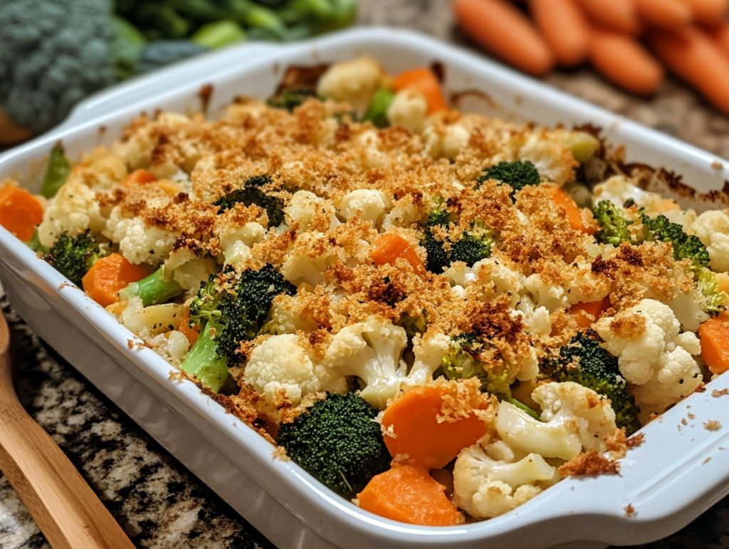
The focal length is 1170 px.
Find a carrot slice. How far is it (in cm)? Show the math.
Location: (408, 498)
Opposite edges: (365, 486), (462, 515)
Span in the image = sqrt((462 - 365)^2 + (515 - 486)^2) = 101 px
Real span ≈ 3.5 cm
Depth = focal length * real span / span in the image = 1170 * 3.5 / 101 = 40.5 cm
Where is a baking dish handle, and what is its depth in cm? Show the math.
Location: (165, 80)
Opposite edges: (54, 129), (281, 44)
Span in the image = sqrt((281 - 54)^2 + (129 - 44)^2) = 242 px
Real span ≈ 13.3 cm
Depth = focal length * real span / span in the image = 1170 * 13.3 / 242 = 64.3 cm
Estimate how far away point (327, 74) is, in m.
0.65
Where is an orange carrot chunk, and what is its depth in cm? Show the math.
Location: (428, 429)
Opposite edges: (383, 416), (475, 441)
Span in the image = sqrt((475 - 383)^2 + (441 - 416)^2) = 95 px
Real span ≈ 3.4 cm
Depth = focal length * real span / span in the image = 1170 * 3.4 / 95 = 41.9 cm
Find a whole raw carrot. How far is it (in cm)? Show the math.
Location: (625, 62)
Opposite edges: (589, 35), (659, 87)
Span in the image = sqrt((659 - 589)^2 + (87 - 35)^2) = 87 px
Real span ≈ 6.1 cm
Depth = focal length * real span / span in the image = 1170 * 6.1 / 87 = 82.0 cm
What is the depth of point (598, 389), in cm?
42.3
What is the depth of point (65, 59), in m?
0.74
